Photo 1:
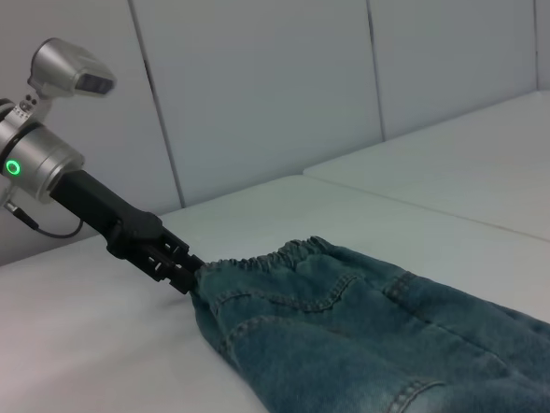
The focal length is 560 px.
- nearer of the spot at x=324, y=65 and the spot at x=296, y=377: spot at x=296, y=377
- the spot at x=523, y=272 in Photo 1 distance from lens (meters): 0.481
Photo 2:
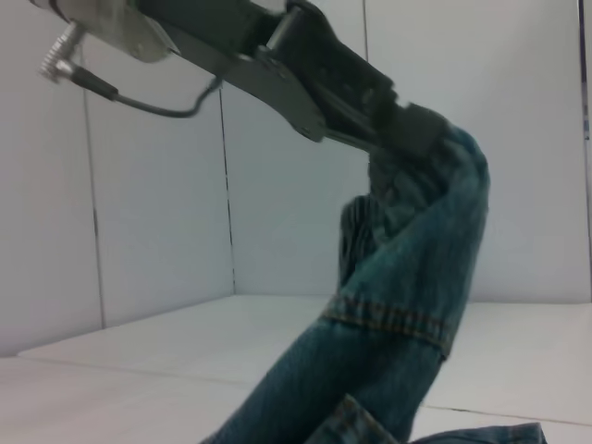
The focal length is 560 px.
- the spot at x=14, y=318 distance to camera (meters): 0.919
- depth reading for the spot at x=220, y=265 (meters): 1.356
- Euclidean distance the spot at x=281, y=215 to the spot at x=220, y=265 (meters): 0.194
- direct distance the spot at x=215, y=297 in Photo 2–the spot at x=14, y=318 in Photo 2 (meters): 0.494
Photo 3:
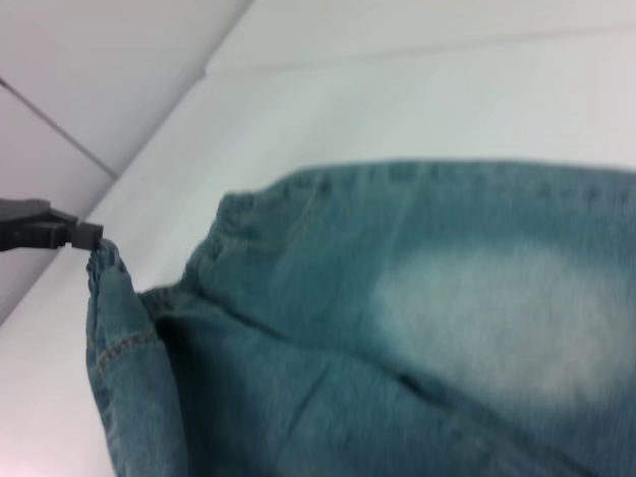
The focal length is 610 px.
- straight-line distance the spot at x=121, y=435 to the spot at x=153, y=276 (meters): 0.283
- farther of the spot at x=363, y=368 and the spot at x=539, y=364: spot at x=363, y=368
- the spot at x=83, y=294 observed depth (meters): 0.737
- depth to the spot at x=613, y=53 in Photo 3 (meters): 0.432
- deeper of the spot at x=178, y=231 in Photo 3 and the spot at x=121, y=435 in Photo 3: spot at x=178, y=231 in Photo 3
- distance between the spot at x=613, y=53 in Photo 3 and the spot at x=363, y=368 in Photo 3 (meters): 0.279
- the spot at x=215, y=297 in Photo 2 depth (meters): 1.339
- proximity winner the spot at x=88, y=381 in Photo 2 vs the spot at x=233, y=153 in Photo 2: spot at x=88, y=381 in Photo 2
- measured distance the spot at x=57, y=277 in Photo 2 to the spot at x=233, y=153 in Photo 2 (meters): 0.542
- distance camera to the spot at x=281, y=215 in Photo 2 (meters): 1.319
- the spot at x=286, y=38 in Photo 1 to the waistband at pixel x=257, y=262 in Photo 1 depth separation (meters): 0.364
